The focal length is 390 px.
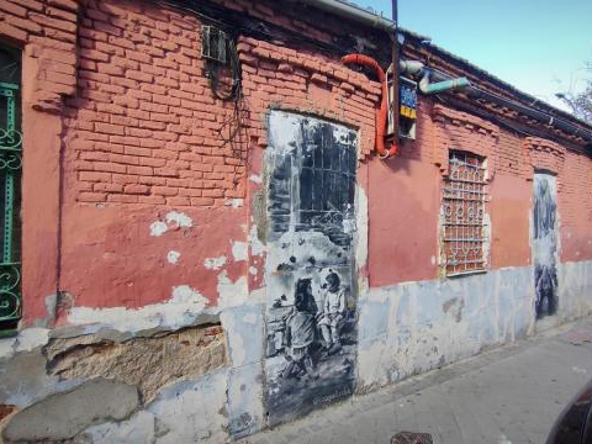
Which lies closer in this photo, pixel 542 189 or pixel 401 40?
pixel 401 40

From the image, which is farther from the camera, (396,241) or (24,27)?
(396,241)

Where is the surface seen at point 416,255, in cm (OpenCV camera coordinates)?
(158, 44, 498)

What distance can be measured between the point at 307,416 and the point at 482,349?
3.46 metres

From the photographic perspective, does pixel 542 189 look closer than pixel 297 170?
No

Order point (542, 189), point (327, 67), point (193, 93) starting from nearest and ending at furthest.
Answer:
point (193, 93) → point (327, 67) → point (542, 189)

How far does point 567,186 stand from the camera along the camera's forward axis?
8044 millimetres

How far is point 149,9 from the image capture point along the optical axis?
10.2ft

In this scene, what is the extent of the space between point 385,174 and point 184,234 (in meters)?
2.53

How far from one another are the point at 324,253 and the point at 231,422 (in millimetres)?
1761

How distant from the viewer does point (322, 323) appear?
157 inches

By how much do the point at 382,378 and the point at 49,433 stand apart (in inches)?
129

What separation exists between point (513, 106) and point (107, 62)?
6135 mm

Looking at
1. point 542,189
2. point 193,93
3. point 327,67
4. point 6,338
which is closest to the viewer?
point 6,338

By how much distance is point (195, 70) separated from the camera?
3.32 meters

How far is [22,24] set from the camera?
2.63 m

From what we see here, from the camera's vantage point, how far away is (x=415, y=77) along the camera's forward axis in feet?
16.1

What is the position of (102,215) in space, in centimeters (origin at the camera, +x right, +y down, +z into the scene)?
(-138, -5, 289)

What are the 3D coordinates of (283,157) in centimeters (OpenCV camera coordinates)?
(-12, -62, 374)

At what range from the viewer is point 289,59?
3.75m

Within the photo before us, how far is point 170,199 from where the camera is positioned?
3.17m

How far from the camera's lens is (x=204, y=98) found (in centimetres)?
335

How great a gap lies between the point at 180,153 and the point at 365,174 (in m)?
2.09
